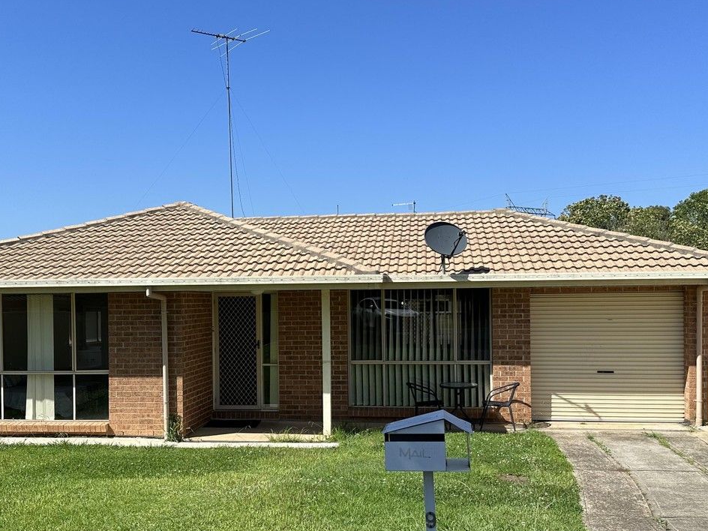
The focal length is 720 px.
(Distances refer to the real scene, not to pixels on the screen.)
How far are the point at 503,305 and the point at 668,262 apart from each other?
8.30 feet

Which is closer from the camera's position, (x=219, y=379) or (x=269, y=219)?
(x=219, y=379)

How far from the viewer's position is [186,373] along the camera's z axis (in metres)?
10.9

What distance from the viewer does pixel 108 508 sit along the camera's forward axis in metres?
6.79

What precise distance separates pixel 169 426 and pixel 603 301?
7.18m

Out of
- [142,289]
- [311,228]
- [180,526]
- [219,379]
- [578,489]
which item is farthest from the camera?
[311,228]

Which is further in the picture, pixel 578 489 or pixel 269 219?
pixel 269 219

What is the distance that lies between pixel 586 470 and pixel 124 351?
6.79 m

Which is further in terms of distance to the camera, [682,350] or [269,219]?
[269,219]

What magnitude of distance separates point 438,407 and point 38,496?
6.31 meters

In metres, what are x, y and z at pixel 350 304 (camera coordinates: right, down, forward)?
(-0.06, 0.69, 12.35)

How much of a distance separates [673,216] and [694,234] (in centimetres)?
1470

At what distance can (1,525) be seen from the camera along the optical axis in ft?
20.5

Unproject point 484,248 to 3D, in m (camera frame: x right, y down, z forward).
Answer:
(2.22, -0.27, 12.48)

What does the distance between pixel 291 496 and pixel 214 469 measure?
189 centimetres

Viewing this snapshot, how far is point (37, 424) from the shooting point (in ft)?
35.8

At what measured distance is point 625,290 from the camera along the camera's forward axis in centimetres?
1179

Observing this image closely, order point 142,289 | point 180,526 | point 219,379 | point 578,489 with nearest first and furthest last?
point 180,526, point 578,489, point 142,289, point 219,379

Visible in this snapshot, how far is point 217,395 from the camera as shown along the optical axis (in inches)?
498

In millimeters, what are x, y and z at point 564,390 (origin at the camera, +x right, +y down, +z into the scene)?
(3476, 2079, 11982)

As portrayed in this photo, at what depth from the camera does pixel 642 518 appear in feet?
21.4

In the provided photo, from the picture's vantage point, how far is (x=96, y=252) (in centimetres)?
1184

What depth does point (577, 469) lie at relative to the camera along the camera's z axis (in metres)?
8.60
